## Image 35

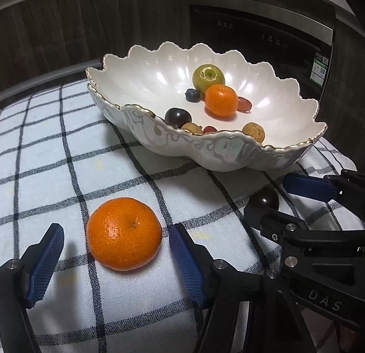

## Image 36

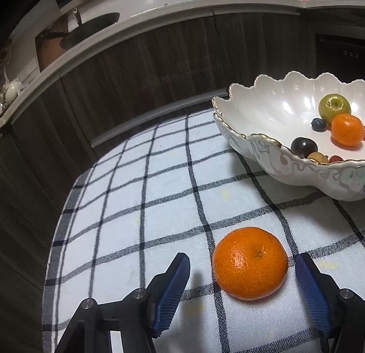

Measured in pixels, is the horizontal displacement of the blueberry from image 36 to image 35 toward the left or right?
Left.
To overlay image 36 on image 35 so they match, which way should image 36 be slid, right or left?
Left.
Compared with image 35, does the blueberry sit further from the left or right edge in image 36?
Left.
